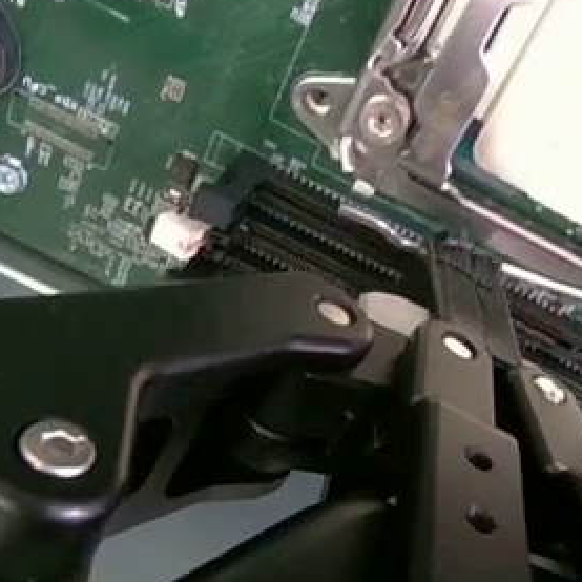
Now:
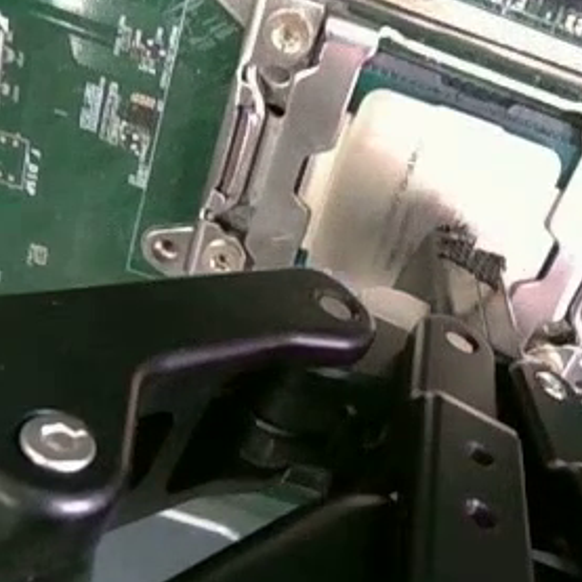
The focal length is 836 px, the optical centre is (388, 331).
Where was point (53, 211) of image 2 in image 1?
[200, 39]
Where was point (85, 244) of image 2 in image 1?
[228, 84]
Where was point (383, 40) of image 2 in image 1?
out of view
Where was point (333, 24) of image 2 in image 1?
out of view
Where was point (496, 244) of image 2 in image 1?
out of view
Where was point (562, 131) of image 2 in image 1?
out of view
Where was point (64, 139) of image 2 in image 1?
out of view
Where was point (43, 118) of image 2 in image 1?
out of view
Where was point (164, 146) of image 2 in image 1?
out of view
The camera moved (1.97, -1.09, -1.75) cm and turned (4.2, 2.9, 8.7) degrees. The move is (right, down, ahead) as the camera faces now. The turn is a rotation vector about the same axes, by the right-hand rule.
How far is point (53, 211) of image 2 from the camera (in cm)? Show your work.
Same point in image 1: (200, 39)
Lens distortion: small
Corrected for the turn = (200, 39) rotated by (-4.2, -2.9, -8.7) degrees = (122, 137)
Shift in y = 137 - 211 = -74 px
Pixels from centre = 137 - 331 = -194 px
Depth = (focal length * move down - pixels from centre * move ahead) / shift = (836 * (-1.09) - (-194) * (-1.75)) / (-74) = (-911.24 - 339.5) / (-74) = -1250.74 / (-74) = 16.9 cm
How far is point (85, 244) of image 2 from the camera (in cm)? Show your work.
Same point in image 1: (228, 84)
Lens distortion: small
Corrected for the turn = (228, 84) rotated by (-4.2, -2.9, -8.7) degrees = (156, 176)
Shift in x = 156 - 85 = 71 px
Pixels from centre = 156 - 388 = -232 px
Depth = (focal length * move right - pixels from centre * move ahead) / shift = (836 * 1.97 - (-232) * (-1.75)) / 71 = (1646.92 - 406) / 71 = 1240.92 / 71 = 17.5 cm
